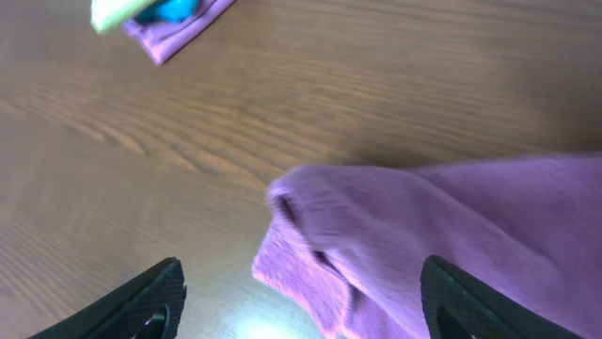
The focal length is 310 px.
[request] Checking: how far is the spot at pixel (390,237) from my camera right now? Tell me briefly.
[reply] Close to 189 millimeters.
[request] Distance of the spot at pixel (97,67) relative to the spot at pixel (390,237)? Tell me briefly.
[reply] 407 millimeters
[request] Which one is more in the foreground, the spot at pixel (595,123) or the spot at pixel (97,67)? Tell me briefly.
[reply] It looks like the spot at pixel (595,123) is nearer.
